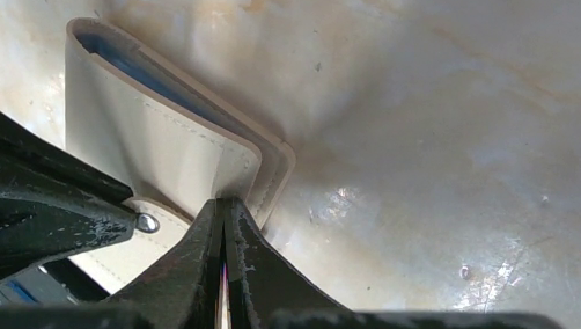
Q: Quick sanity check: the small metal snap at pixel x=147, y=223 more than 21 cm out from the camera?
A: No
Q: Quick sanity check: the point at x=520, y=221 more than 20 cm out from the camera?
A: No
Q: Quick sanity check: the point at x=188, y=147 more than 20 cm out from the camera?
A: No
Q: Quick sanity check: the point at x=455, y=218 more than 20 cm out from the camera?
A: No
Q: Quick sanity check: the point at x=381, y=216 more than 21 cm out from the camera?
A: No
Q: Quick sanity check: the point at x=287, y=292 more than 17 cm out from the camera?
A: No
